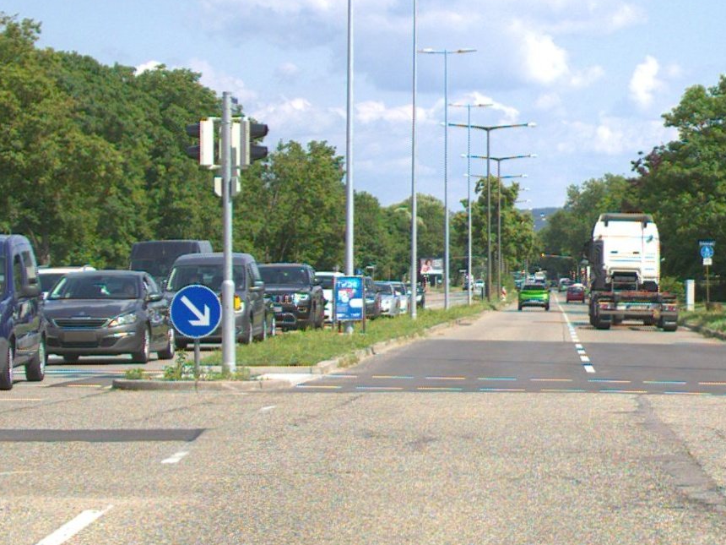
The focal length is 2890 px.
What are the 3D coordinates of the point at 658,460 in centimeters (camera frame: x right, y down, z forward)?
(198, 126, 1936)

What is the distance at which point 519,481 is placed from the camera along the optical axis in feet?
57.4

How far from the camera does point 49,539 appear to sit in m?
14.0

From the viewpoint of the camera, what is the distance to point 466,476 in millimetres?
17921

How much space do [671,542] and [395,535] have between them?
4.52ft

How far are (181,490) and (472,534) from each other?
8.96 ft

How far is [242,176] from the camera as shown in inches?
1400

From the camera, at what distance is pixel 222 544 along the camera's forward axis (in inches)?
547

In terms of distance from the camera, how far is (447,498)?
1635 centimetres

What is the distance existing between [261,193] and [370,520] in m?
20.6

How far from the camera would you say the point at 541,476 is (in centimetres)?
1785

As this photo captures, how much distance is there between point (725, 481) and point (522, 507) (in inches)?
86.5

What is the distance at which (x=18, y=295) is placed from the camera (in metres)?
33.0

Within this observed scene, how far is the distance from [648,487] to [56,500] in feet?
11.7

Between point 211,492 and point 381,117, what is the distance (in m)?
41.4

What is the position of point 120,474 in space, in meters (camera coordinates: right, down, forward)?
(-1.49, 1.23, 17.91)

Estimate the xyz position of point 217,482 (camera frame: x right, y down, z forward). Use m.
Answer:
(-0.86, 1.24, 17.23)

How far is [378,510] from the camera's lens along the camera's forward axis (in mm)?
15674
